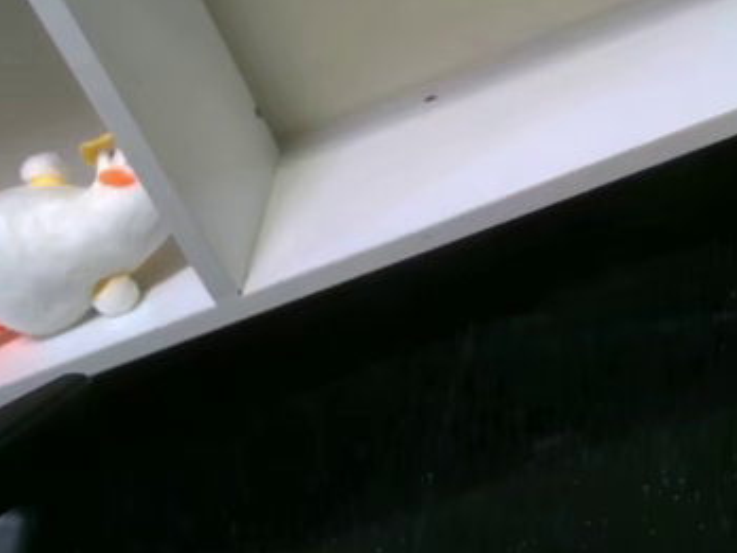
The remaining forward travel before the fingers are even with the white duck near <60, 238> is 21 cm.
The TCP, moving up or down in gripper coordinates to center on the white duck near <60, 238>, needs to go 11 cm down.
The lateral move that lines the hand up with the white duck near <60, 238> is 19 cm left.
